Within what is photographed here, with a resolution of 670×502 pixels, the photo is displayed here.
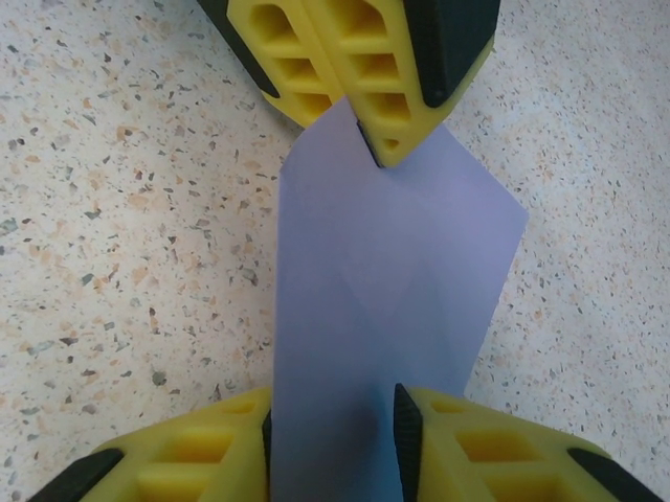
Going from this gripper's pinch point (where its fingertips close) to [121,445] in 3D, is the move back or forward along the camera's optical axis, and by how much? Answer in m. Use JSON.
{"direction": "back", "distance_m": 0.029}

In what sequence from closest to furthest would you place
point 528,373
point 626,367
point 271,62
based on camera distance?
point 271,62 → point 528,373 → point 626,367

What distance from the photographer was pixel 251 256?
0.406 feet

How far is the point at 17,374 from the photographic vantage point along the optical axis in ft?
0.299

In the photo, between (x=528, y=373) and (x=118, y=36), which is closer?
(x=118, y=36)

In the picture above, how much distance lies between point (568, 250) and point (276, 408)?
17.8cm

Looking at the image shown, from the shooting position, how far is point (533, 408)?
6.51 inches

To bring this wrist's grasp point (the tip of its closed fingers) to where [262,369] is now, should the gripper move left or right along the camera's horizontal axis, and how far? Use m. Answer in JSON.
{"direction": "left", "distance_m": 0.023}

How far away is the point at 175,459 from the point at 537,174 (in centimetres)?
20.1

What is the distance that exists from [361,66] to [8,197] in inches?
3.51

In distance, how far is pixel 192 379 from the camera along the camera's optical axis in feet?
0.355

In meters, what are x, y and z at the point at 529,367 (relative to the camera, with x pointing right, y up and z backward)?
(0.080, -0.047, -0.169)

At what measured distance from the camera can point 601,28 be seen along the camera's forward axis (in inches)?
10.95

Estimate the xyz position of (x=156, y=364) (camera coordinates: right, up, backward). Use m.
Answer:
(-0.046, -0.028, -0.105)

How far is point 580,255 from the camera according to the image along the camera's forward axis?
20.5cm

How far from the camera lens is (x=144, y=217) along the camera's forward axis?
11.2cm

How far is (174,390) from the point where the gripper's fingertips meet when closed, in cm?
4.5

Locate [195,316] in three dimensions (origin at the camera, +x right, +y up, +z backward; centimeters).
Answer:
(-3.9, -1.7, -11.2)

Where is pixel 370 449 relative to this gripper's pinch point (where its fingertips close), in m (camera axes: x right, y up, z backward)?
(0.007, -0.016, -0.013)

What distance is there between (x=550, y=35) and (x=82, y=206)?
0.872 ft

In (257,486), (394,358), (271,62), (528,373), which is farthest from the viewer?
(528,373)

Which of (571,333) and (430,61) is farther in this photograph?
(571,333)

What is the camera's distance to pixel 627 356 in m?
0.205

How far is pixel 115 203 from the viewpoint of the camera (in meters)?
0.109

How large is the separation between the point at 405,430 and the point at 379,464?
3.6 centimetres

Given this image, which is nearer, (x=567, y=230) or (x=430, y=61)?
(x=430, y=61)

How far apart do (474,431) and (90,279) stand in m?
0.095
